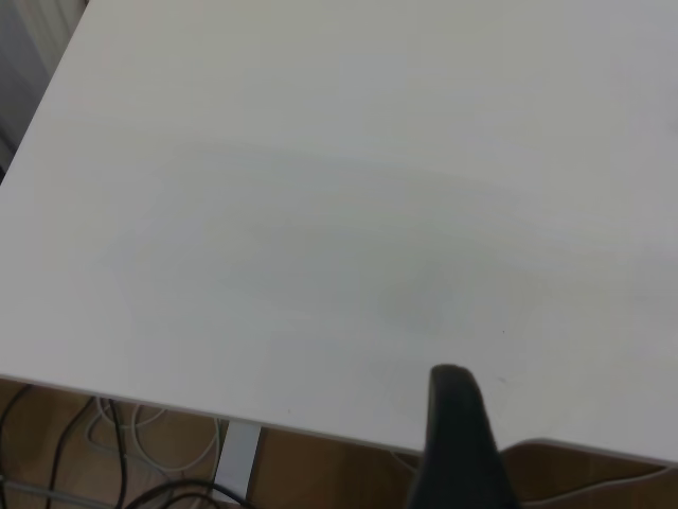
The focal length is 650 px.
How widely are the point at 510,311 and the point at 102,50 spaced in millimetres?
424

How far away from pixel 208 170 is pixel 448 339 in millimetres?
239

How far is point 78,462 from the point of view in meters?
1.182

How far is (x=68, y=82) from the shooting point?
0.573m

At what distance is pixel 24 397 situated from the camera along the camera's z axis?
1232 millimetres

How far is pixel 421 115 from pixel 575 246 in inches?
6.82

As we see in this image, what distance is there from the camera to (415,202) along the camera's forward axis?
20.93 inches

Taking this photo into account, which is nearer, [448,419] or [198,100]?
[448,419]

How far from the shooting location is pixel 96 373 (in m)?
0.457

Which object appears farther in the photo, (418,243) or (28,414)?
(28,414)

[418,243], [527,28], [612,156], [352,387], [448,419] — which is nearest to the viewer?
[448,419]

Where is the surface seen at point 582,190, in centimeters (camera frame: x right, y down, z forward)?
(19.6, -6.0, 54.2)

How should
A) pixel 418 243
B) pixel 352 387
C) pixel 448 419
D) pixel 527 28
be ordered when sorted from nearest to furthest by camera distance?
pixel 448 419
pixel 352 387
pixel 418 243
pixel 527 28

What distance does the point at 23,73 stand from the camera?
0.866m

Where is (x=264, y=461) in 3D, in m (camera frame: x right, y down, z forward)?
(-0.145, 0.355, 1.159)

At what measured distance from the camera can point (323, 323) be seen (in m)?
0.481

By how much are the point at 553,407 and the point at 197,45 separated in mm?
434

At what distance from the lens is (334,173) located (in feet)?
1.775

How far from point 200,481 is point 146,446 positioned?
0.124m

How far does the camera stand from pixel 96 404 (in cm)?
122.6

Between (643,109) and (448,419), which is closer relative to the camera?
(448,419)

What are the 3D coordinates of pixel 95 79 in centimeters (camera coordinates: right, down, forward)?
(-22.0, -16.1, 57.6)

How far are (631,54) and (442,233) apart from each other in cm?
27.0
